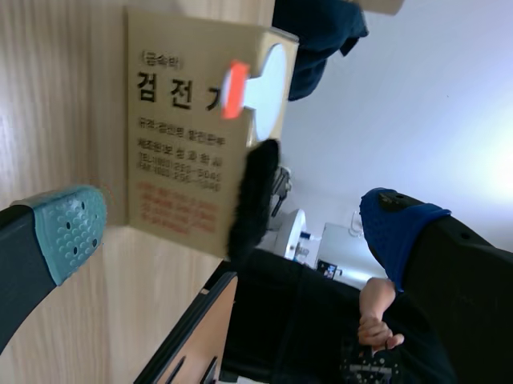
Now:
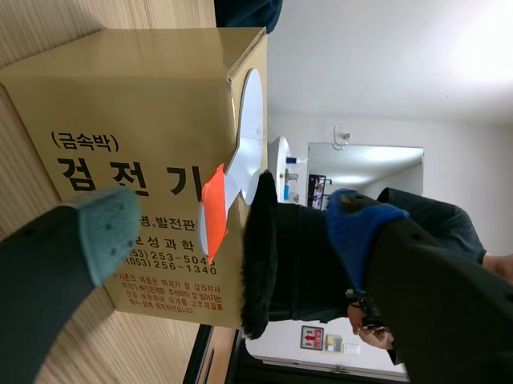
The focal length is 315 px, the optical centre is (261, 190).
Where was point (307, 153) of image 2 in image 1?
[322, 232]
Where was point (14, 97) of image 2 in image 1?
[130, 25]
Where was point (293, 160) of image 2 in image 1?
[307, 236]
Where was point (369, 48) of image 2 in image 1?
[396, 143]
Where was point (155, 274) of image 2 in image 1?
[171, 186]
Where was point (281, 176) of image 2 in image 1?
[292, 248]
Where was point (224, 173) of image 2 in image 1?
[247, 78]
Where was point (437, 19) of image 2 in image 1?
[460, 129]
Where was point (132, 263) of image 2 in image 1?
[158, 172]
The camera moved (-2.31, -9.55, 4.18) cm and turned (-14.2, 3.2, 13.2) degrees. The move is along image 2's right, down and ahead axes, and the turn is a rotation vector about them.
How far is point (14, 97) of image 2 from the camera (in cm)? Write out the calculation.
In image 1: (130, 25)
Lens distortion: too large to triangulate
Estimated depth ~ 13.1 cm
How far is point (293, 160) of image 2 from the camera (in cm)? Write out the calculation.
In image 1: (307, 236)
Lens distortion: small
With the camera's turn undone = (307, 236) rotated by (14.2, -3.2, -13.2) degrees = (289, 148)
Shift in y = 148 - 160 = -12 px
Pixels from centre = 148 - 190 = -42 px
Depth = (focal length * move down - pixels from centre * move ahead) / shift = (315 * (-9.55) - (-42) * 4.18) / (-12) = (-3008.25 - (-175.56)) / (-12) = -2832.69 / (-12) = 236.1 cm
